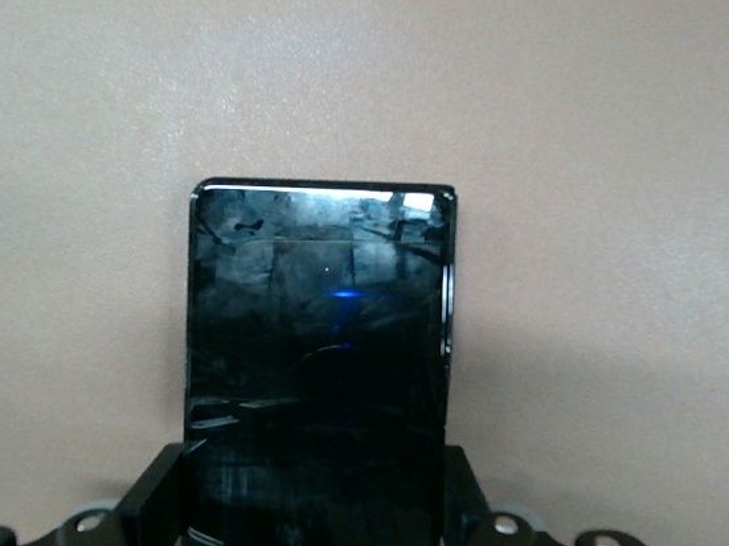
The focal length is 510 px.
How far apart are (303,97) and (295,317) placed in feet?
0.209

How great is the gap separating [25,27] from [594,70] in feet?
0.537

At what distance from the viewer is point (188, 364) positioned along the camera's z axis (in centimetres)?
13.5

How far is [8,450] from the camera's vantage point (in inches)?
5.69

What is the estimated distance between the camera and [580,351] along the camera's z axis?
6.10 inches

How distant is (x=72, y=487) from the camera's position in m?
0.146

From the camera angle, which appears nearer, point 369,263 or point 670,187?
point 369,263

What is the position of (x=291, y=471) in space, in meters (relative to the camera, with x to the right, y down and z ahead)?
(-0.019, 0.053, 0.135)

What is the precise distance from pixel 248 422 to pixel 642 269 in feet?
0.405

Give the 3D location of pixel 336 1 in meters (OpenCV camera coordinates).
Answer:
(-0.008, -0.078, 0.147)

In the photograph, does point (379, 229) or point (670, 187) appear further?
point (670, 187)

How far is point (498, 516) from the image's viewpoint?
0.113 m

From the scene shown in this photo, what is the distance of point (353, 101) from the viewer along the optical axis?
0.485 ft

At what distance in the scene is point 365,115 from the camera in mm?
148

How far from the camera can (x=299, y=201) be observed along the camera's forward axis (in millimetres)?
133

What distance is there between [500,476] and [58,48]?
0.589 feet

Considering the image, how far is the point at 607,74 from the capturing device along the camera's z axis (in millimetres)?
152

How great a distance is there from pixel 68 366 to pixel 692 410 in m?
0.188

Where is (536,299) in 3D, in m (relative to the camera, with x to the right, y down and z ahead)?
(0.051, 0.008, 0.153)

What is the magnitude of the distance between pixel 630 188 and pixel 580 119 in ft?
0.084
